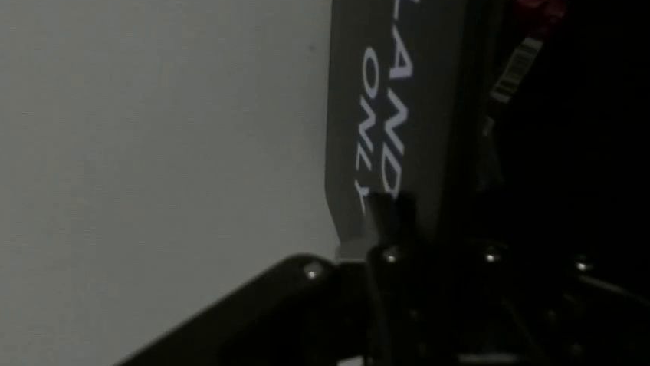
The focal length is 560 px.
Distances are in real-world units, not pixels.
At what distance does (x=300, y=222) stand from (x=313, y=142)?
0.051 meters

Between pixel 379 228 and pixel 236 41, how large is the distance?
14.8 cm

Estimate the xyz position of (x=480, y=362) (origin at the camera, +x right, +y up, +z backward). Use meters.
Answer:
(0.027, -0.031, -0.100)

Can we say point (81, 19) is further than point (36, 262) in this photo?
No

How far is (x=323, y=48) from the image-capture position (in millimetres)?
275

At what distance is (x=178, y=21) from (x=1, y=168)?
113 millimetres

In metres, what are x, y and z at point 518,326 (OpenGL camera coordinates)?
(0.033, -0.024, -0.098)

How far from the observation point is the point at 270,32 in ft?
0.868

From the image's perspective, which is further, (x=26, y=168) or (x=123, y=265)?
(x=123, y=265)

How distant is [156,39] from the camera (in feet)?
0.829

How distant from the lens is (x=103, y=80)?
0.256 m

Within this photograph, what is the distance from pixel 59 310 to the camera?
31.5 centimetres

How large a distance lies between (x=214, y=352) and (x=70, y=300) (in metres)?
0.255

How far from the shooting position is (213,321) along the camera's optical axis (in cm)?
10.3

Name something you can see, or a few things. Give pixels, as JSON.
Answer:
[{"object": "bin", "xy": [365, 16]}]

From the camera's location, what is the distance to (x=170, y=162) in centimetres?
28.6

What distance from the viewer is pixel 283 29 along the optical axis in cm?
26.5

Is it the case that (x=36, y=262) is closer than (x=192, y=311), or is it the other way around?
(x=36, y=262)
